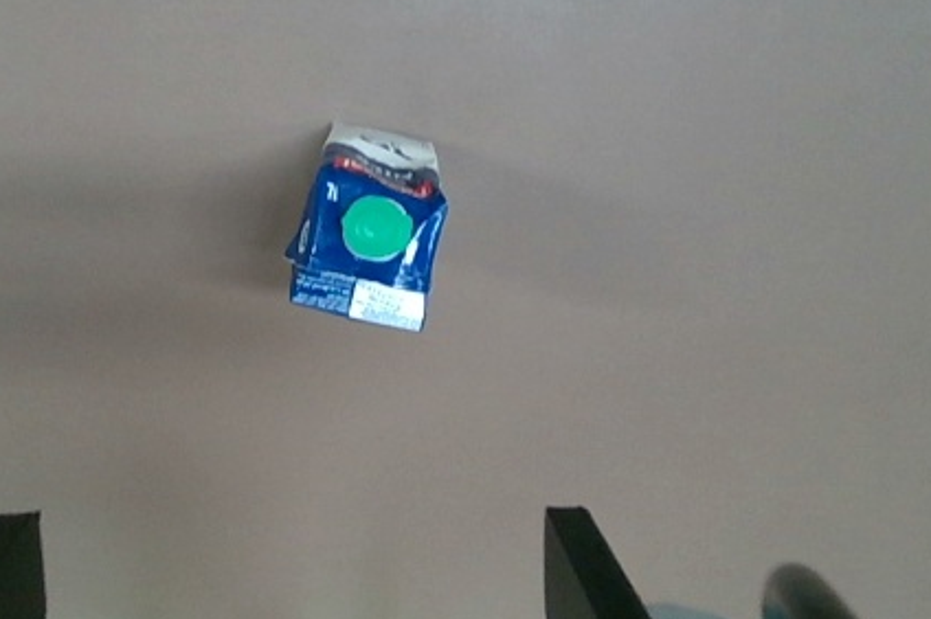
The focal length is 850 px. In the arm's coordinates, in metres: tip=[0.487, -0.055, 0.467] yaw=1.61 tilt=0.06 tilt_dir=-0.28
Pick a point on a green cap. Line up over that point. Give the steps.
Green cap: at (376, 222)
Where the gripper would land: (334, 235)
Gap right in the image ≈ 0.022 m
Gap up in the image ≈ 0.007 m
Image right, in the arm's axes = (cos(yaw), sin(yaw)) = (cos(1.61), sin(1.61)) = (-0.039, 0.999)
Image up, in the arm's axes = (-sin(yaw), cos(yaw)) = (-0.999, -0.039)
Move = gap right * image right + gap up * image up = 0.022 * (-0.039, 0.999) + 0.007 * (-0.999, -0.039) = (-0.008, 0.022) m
Target = tip + move = (0.487, -0.055) + (-0.008, 0.022) = (0.479, -0.033) m
Length of the move = sqrt((-0.008)^2 + 0.022^2) = 0.023 m
Lined up to begin with (within 0.02 m)? 0.023 >= 0.02, so no
